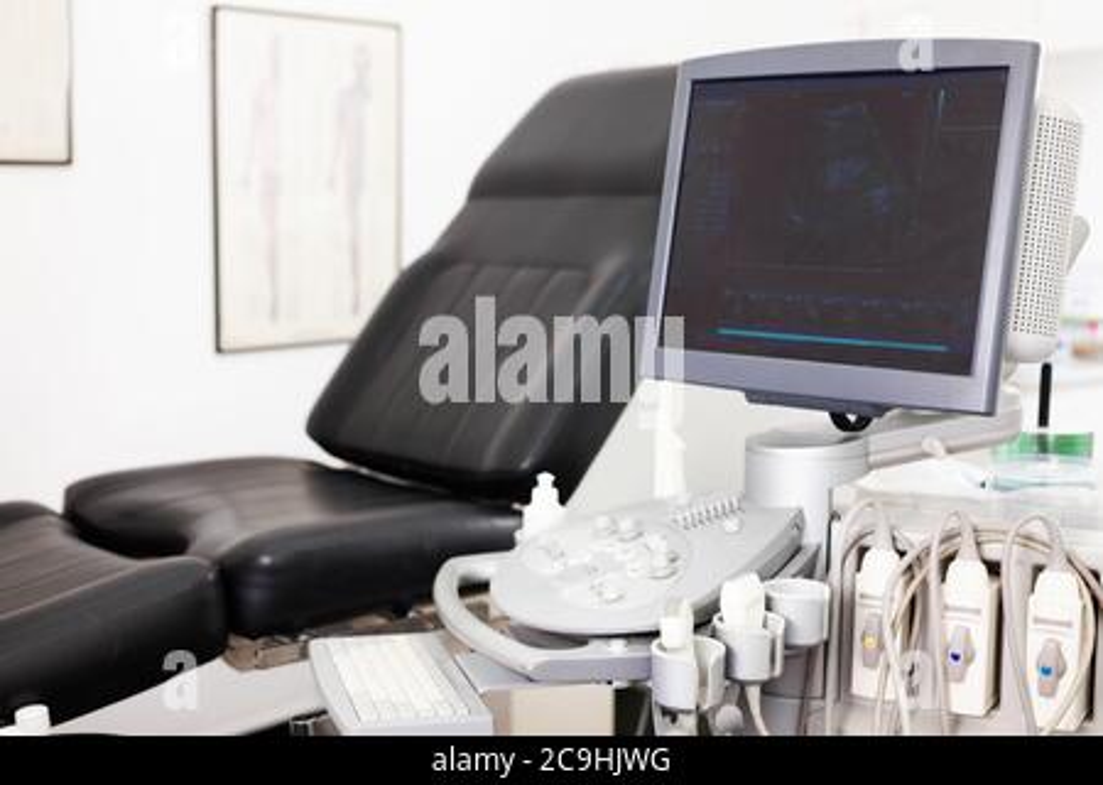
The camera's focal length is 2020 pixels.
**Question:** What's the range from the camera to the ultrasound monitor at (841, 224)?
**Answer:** 211.9 centimetres

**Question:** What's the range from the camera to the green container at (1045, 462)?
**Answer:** 244.3 centimetres

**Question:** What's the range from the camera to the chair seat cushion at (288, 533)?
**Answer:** 268.5 centimetres

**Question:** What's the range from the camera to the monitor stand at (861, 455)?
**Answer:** 220.6 centimetres

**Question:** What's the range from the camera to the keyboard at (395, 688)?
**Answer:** 207.0 centimetres

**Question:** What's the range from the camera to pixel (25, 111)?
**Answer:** 344.2 centimetres

